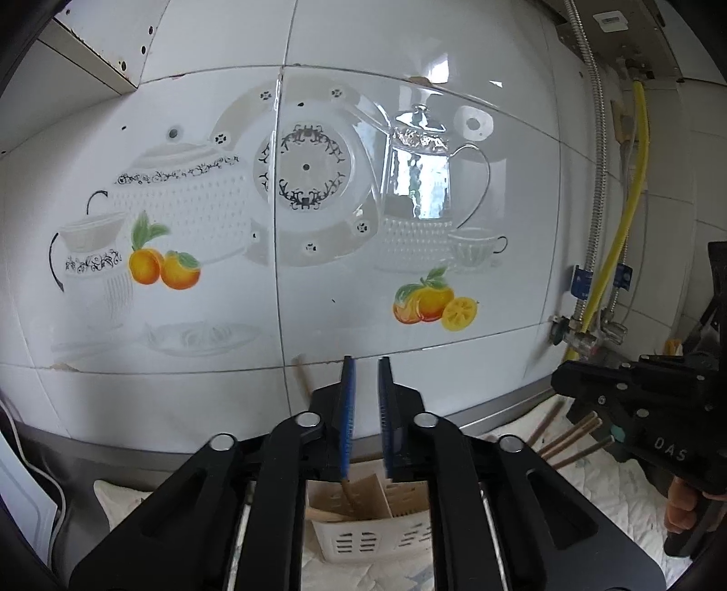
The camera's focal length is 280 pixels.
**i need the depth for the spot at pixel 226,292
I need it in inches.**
7.8 in.

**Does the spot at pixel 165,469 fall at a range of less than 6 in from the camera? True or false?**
False.

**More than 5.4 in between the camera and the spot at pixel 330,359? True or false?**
True.

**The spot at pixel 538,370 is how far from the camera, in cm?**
37.6 cm.

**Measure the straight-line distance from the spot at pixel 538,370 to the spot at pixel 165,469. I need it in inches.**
21.0 in.

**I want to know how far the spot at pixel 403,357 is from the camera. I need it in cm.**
27.1 cm.

